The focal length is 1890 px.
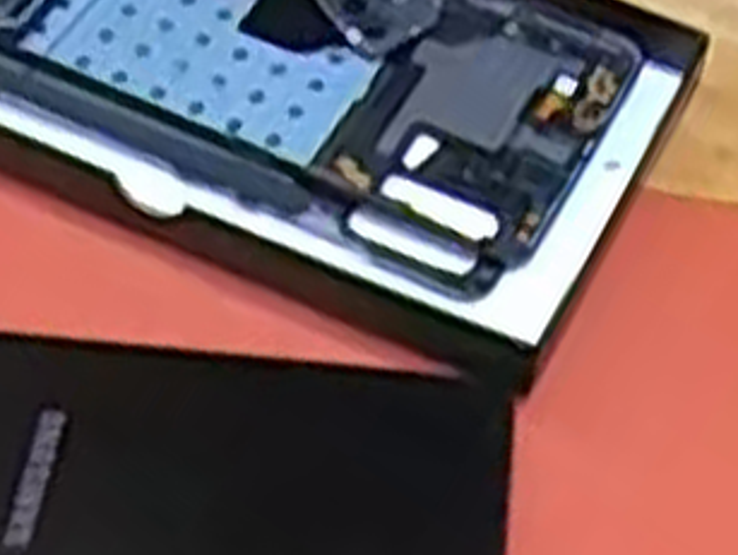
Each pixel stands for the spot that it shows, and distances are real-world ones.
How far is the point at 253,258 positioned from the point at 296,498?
0.197 feet

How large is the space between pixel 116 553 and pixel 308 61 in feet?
0.436

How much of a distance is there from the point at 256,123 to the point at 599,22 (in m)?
0.087

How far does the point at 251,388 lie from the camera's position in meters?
0.378

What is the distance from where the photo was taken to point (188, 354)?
38.1 centimetres

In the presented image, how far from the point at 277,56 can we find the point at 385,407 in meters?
0.100

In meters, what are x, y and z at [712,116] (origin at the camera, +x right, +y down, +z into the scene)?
(0.080, -0.038, 0.439)

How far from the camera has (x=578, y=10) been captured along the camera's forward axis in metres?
0.447

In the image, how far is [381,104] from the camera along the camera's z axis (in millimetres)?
426

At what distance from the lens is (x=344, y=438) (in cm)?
37.0

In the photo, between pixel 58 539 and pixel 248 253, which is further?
pixel 248 253

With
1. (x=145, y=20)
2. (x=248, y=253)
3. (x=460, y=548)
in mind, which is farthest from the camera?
(x=145, y=20)

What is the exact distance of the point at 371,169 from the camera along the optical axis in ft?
1.358

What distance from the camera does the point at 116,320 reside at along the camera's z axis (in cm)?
38.6

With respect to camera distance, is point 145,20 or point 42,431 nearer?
point 42,431

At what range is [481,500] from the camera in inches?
14.28

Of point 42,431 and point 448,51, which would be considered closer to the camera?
point 42,431

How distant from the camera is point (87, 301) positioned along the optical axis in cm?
39.0

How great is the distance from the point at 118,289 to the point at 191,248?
0.058ft

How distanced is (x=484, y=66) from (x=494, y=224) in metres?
0.045

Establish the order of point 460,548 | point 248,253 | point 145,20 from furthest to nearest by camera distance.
point 145,20, point 248,253, point 460,548

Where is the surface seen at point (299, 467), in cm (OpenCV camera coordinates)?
(-1.3, 3.7, 36.5)

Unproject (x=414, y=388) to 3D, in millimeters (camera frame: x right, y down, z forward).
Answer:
(9, 22, 379)
